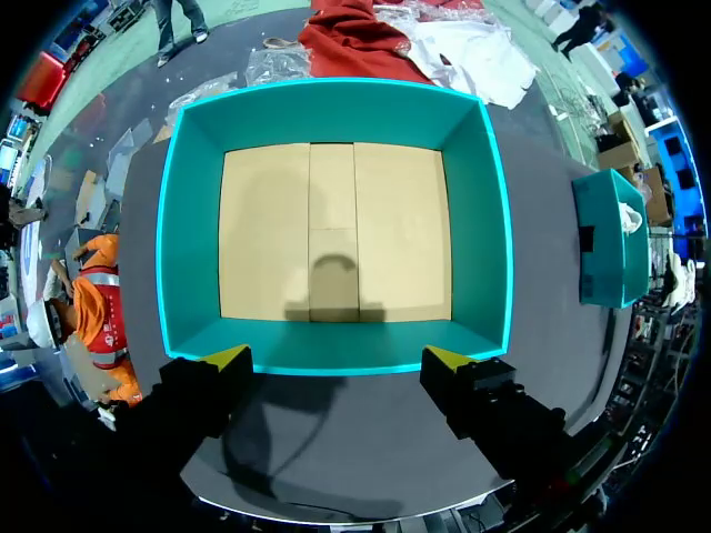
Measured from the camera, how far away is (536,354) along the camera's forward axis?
34.6 cm

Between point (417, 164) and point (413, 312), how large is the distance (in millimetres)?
225

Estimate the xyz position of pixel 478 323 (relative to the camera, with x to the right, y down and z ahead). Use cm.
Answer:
(16.5, 7.3, 25.7)

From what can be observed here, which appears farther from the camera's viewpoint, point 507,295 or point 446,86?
point 446,86

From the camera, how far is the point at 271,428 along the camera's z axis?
1.087 feet

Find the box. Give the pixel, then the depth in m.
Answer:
(333,111), 0.248 m

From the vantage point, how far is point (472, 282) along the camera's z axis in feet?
0.900

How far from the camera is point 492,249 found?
226 millimetres

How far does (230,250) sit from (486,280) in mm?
350

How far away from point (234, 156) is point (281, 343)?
0.295 meters

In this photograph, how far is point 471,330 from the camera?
27.0 cm

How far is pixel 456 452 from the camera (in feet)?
1.127

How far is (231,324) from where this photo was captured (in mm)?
292

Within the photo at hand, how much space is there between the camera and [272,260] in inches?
12.77

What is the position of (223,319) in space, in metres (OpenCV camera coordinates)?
(-0.187, 0.081, 0.315)

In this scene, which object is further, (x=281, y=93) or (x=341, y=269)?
(x=341, y=269)

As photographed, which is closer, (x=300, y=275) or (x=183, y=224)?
(x=183, y=224)

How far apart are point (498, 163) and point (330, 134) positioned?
0.749 feet
